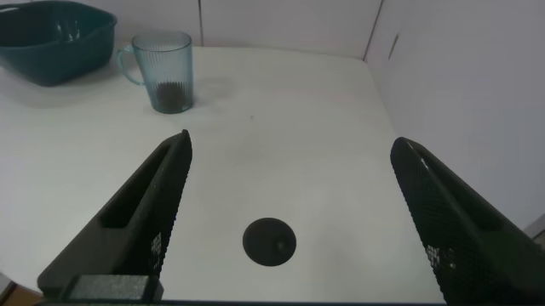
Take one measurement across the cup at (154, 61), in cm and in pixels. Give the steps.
Actual size ≈ 12.0 cm
Endpoints: (153, 32), (156, 110)
Size in pixels = sqrt((156 - 153)^2 + (110 - 32)^2) = 78 px
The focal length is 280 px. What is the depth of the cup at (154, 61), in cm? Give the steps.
Depth = focal length * actual size / size in pixels = 280 * 12.0 / 78 = 43.1 cm
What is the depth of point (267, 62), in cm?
61.7
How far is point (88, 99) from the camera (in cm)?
46.0
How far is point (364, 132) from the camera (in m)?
0.46
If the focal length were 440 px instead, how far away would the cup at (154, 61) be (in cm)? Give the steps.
Depth = focal length * actual size / size in pixels = 440 * 12.0 / 78 = 67.7 cm
